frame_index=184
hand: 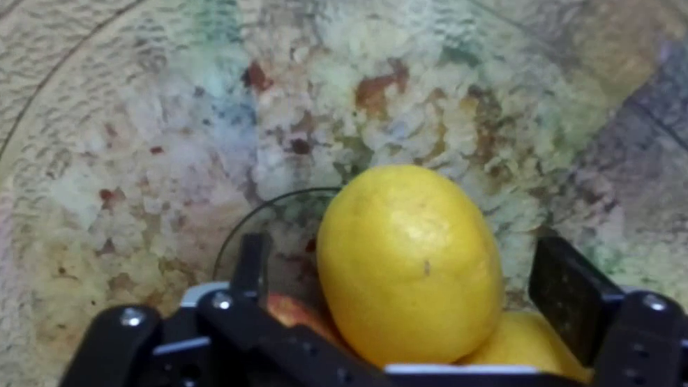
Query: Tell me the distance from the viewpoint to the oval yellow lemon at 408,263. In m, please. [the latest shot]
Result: approximately 0.151 meters
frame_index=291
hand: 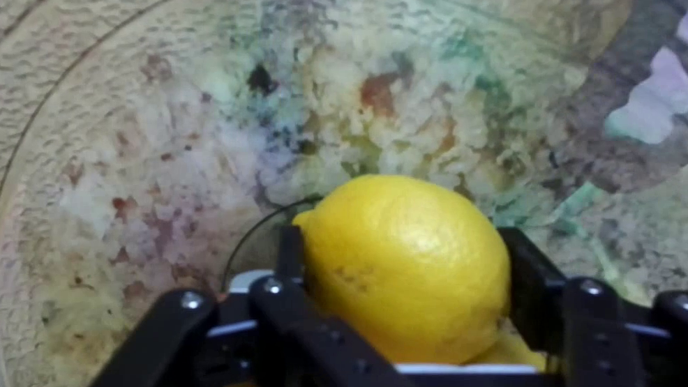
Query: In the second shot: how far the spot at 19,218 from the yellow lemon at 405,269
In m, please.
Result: approximately 0.149 meters
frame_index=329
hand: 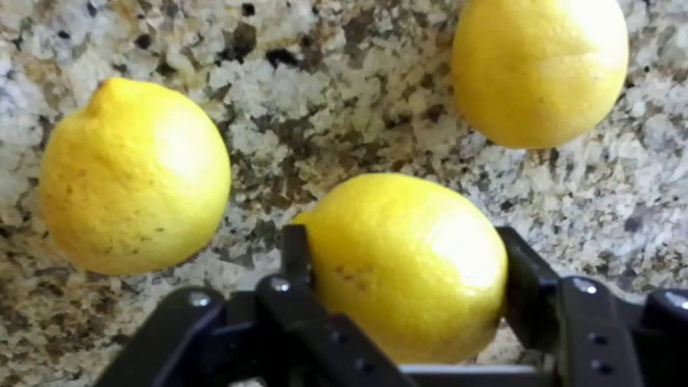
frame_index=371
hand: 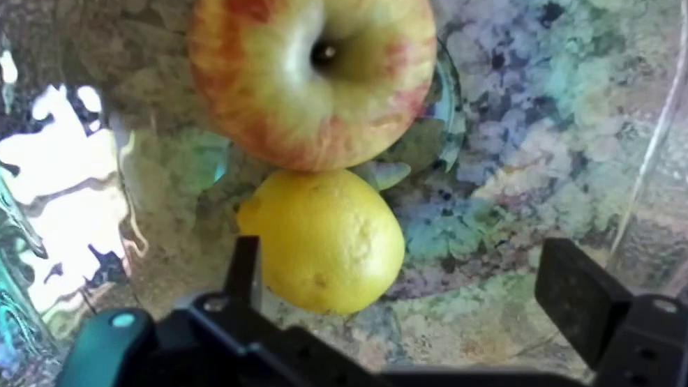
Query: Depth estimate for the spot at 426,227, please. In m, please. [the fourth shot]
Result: approximately 0.251 meters
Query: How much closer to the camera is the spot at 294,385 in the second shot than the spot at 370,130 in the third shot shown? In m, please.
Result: 0.117 meters
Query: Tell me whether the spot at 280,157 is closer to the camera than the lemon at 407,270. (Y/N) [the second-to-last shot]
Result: N
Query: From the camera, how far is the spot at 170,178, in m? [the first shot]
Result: approximately 0.184 meters
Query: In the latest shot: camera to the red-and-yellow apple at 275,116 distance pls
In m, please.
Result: approximately 0.154 meters
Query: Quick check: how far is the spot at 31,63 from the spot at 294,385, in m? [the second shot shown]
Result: approximately 0.147 meters
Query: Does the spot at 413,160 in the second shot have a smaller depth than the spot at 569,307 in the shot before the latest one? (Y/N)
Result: N
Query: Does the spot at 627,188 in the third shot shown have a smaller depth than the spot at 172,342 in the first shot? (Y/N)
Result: N
